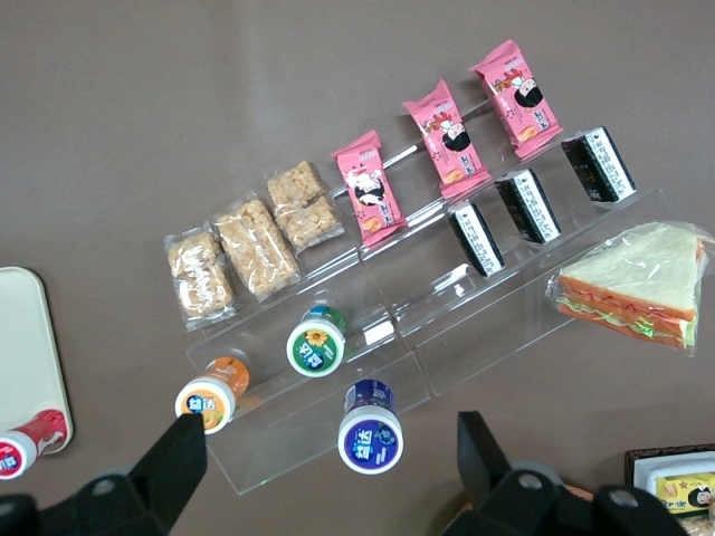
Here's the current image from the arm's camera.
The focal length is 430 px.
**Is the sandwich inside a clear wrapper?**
Yes, the sandwich is in a clear wrapper.

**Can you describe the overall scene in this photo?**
Packaged snacks and small round containers are arranged on and around a clear, stepped stand on a grey-brown surface. There are pink packets, black-and-white packets, light brown snacks in clear wrappers and a wrapped sandwich. Dark gripper parts are visible along the bottom edge.

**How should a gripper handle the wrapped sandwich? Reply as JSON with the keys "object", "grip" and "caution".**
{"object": "wrapped sandwich", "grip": "gentle, with light even pressure", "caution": "avoid squashing the soft bread or tearing the wrapper"}

**what is distance of the point @ 210,401 to the camera
[centimeters]**
41.9

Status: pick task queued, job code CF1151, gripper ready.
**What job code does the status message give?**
Job code CF1151

**How distant is the point @ 210,401 from the surface at 26,92 (centimeters)?**
47.6

